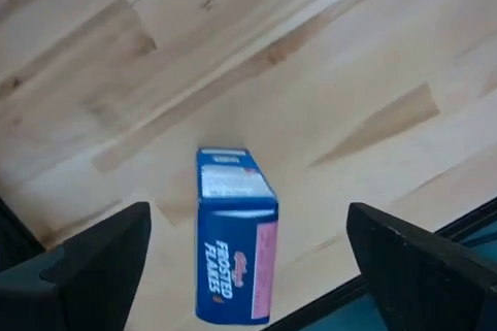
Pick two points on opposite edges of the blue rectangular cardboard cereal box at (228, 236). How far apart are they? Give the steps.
Real size ~ 4.0 cm
Edge pixels: (197, 236), (277, 236)
Apparent size = 277 - 197 = 80 px
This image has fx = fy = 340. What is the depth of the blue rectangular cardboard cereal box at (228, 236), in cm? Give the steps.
Depth = focal length * real size / apparent size = 340 * 4.0 / 80 = 17.0 cm
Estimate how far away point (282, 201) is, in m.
0.298
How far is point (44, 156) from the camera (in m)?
0.275
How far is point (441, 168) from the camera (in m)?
0.298
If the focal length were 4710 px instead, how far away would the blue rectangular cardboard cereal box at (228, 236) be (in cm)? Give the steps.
Depth = focal length * real size / apparent size = 4710 * 4.0 / 80 = 235.5 cm
